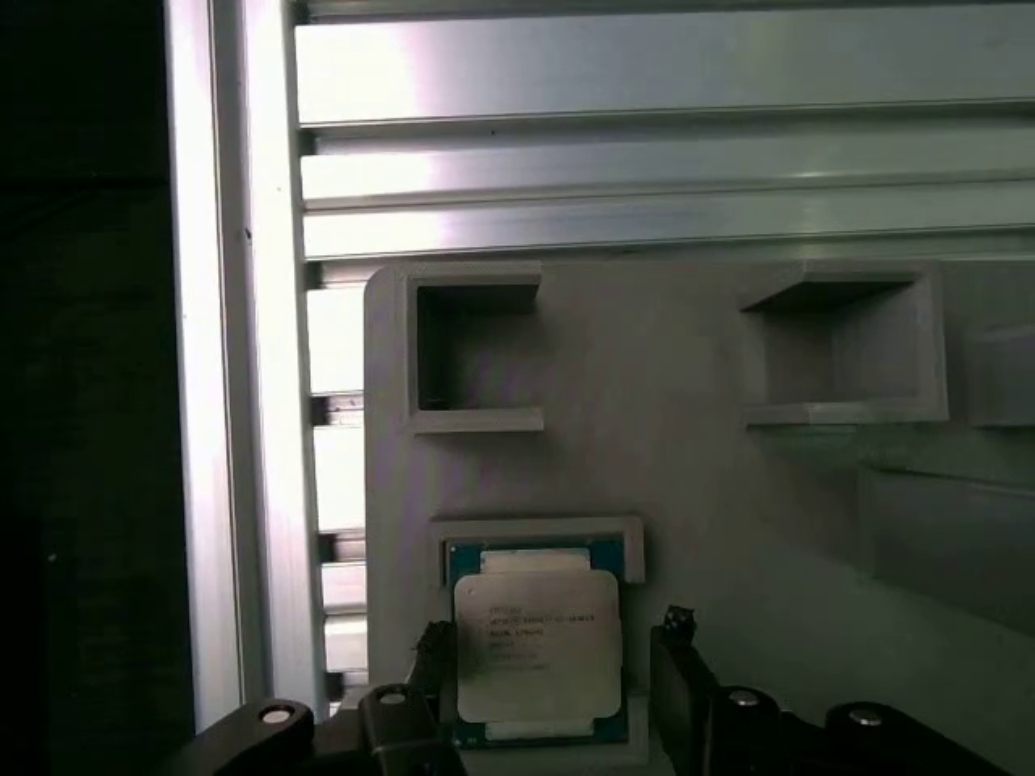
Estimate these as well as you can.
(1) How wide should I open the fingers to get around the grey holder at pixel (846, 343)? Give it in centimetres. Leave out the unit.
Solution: 5.0
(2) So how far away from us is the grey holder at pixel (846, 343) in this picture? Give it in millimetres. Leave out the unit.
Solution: 177
